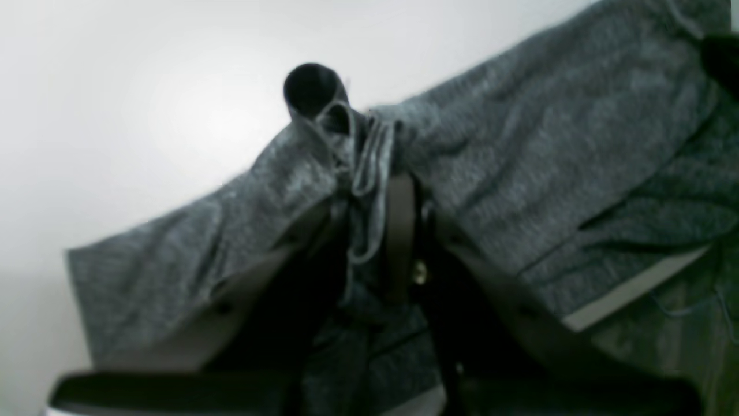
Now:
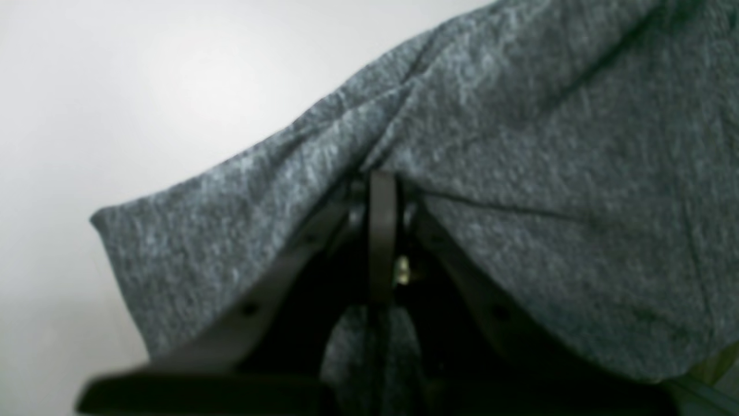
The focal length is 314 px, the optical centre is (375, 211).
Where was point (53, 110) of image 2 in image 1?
[78, 166]
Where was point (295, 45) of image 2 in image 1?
[229, 133]
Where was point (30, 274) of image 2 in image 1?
[45, 269]
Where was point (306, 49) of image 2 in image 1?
[236, 136]
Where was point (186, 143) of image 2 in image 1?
[155, 191]
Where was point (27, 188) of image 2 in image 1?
[54, 213]
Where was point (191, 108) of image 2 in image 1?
[161, 169]
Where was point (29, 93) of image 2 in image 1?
[65, 155]
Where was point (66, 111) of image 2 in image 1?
[85, 167]
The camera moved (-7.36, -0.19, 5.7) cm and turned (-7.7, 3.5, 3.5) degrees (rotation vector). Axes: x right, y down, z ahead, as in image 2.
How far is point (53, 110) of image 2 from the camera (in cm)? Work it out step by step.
Match in image 1: (78, 166)
Lens distortion: small
With the camera's turn undone = (78, 166) rotated by (7.7, -3.5, -3.5) degrees = (27, 138)
Parallax in y = 138 - 110 = 28 px
Pixels from centre = 138 - 211 = -73 px
Depth = (focal length * move down - pixels from centre * move ahead) / parallax = (314 * (-0.19) - (-73) * 5.7) / 28 = (-59.66 - (-416.1)) / 28 = 356.44 / 28 = 12.7 cm
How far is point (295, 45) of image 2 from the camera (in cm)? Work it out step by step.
Match in image 1: (229, 133)
Lens distortion: small
With the camera's turn undone = (229, 133) rotated by (7.7, -3.5, -3.5) degrees = (192, 94)
Parallax in x = 192 - 295 = -103 px
Pixels from centre = 192 - 375 = -183 px
Depth = (focal length * move right - pixels from centre * move ahead) / parallax = (314 * (-7.36) - (-183) * 5.7) / (-103) = (-2311.04 - (-1043.1)) / (-103) = -1267.94 / (-103) = 12.3 cm
